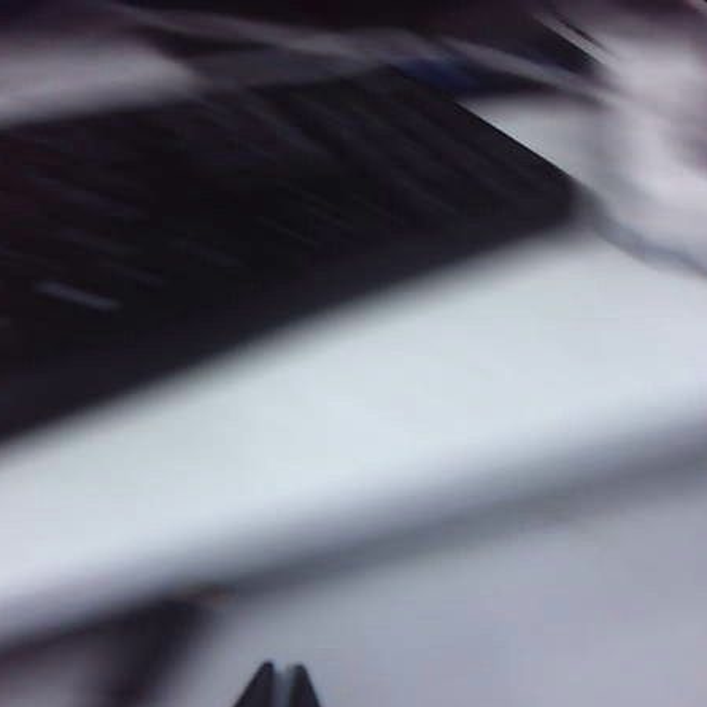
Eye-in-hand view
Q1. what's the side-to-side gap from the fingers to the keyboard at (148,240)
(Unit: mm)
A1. Left by 59 mm.

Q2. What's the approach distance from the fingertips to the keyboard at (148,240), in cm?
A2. 16.2 cm.

